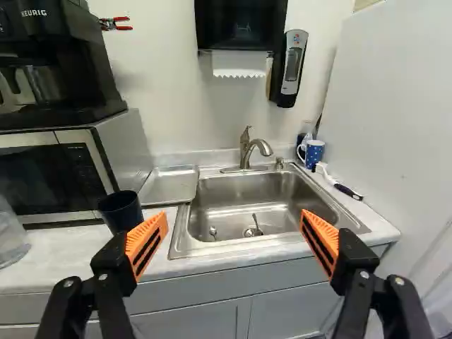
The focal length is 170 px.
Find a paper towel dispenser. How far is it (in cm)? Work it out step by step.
Location: (245, 25)
Opposite edges: (195, 25), (284, 25)
Size in the image = 284 - 195 = 89 px
Physical size ≈ 28.8 cm
Distance from the camera = focal length · physical size / size in the image = 170 · 28.8 / 89 = 55.0 cm
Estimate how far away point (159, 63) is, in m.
0.723
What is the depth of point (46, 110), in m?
0.444
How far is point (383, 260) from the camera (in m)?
0.580
